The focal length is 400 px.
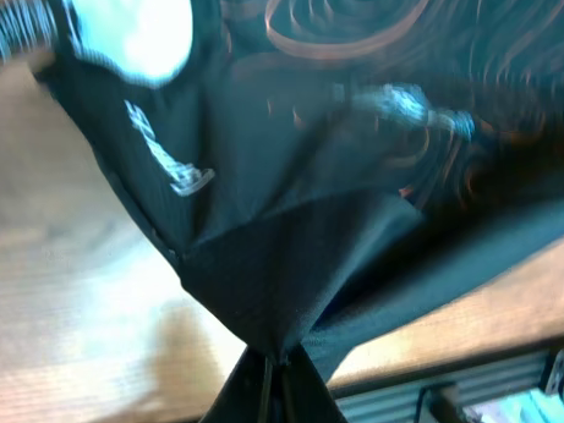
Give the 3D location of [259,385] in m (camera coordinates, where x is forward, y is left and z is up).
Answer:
(0.068, 0.004, -0.030)

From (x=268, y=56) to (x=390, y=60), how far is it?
3.79 inches

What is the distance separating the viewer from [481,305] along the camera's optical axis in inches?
16.85

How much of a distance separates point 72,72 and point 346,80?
0.616 ft

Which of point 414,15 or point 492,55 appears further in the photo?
point 492,55

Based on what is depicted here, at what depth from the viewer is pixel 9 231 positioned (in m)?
0.266

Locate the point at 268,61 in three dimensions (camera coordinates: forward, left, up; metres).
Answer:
(0.278, 0.010, 0.105)

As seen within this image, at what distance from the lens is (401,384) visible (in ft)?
1.352

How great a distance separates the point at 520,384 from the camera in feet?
1.506

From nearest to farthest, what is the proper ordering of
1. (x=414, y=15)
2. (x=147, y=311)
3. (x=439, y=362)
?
1. (x=414, y=15)
2. (x=147, y=311)
3. (x=439, y=362)

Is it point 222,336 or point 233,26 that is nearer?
point 233,26

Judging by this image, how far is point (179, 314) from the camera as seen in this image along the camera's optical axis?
12.85 inches

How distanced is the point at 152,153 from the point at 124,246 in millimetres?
76

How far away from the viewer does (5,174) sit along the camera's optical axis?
9.98 inches

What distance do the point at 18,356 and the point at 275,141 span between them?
0.256m

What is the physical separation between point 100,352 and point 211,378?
99 millimetres

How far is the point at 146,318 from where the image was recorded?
319 mm

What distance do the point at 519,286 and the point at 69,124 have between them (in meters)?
0.459

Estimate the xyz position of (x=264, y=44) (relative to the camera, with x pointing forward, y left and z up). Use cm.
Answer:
(27.2, 1.2, 11.4)

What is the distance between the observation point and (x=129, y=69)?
0.252 meters

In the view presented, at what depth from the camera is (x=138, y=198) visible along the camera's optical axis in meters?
0.272

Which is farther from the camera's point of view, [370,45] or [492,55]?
[492,55]

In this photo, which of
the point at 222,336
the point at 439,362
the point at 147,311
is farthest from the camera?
the point at 439,362
